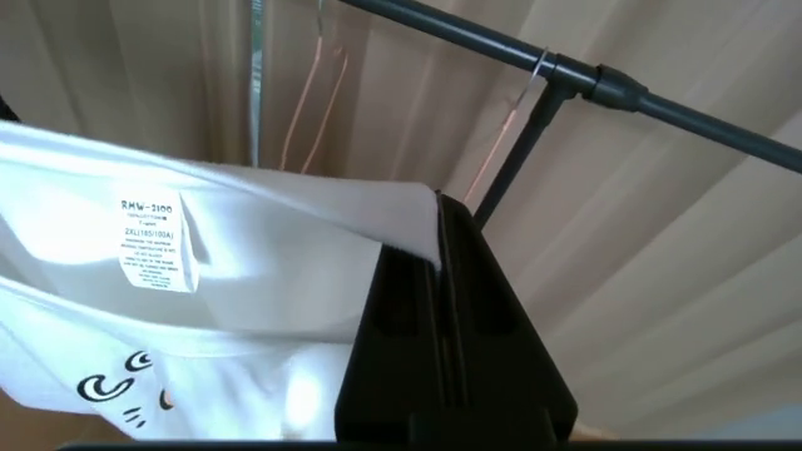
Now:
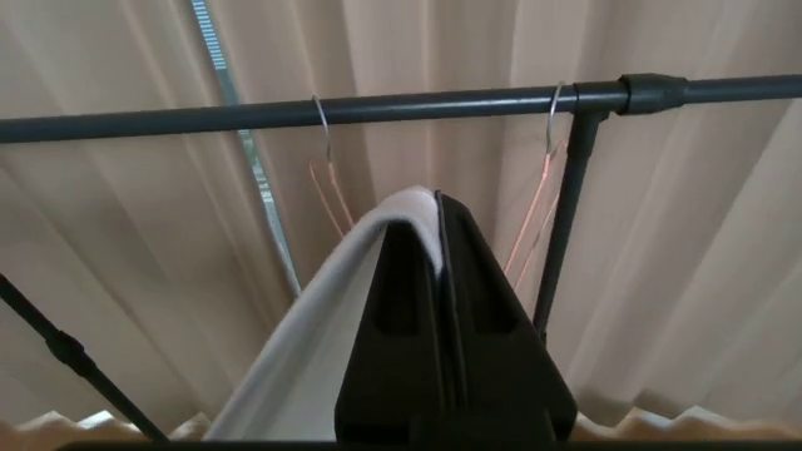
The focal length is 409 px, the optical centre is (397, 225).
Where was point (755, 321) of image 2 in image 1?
[629, 341]
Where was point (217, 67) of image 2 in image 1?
out of view
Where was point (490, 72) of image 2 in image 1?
[504, 23]
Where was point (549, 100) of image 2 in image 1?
[534, 60]
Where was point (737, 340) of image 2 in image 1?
[609, 352]
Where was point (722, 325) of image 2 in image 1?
[603, 335]
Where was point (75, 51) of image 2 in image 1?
out of view
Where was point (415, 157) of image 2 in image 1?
[408, 78]
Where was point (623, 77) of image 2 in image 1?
[600, 65]
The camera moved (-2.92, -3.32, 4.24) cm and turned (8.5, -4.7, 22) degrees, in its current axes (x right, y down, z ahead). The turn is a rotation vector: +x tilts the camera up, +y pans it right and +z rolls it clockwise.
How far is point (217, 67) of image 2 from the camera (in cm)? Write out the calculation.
Match in image 1: out of view, so can't triangulate
Depth by eye ≈ 51.7 cm
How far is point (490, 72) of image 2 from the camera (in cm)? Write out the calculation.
Match in image 1: (504, 23)
Lens distortion: small
Corrected for the turn = (504, 23) rotated by (-8.5, 4.7, -22) degrees = (462, 60)
Shift in x = 462 - 490 = -28 px
Pixels from centre = 462 - 397 = 65 px
Depth = (focal length × move right - pixels from centre × move ahead) / shift = (409 × (-2.92) - 65 × 4.24) / (-28) = (-1194.28 - 275.6) / (-28) = -1469.88 / (-28) = 52.5 cm
